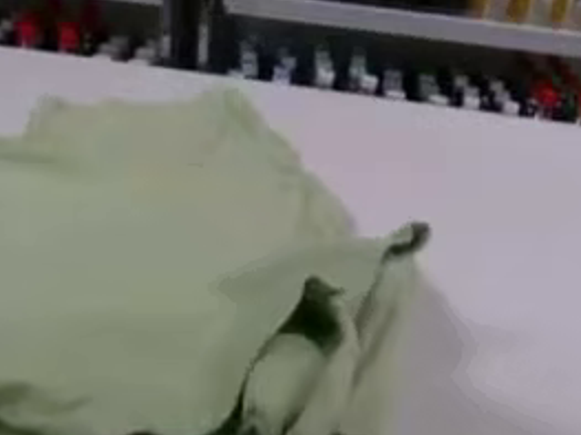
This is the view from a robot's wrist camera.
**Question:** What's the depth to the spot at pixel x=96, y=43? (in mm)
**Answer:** About 1453 mm.

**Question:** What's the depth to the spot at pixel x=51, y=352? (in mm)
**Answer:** About 286 mm.

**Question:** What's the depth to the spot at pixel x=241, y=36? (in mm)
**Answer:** About 1546 mm.

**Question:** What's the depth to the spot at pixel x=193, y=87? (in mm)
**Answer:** About 641 mm.

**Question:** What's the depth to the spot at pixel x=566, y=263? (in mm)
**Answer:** About 443 mm.

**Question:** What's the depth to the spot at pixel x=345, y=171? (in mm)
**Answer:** About 524 mm.

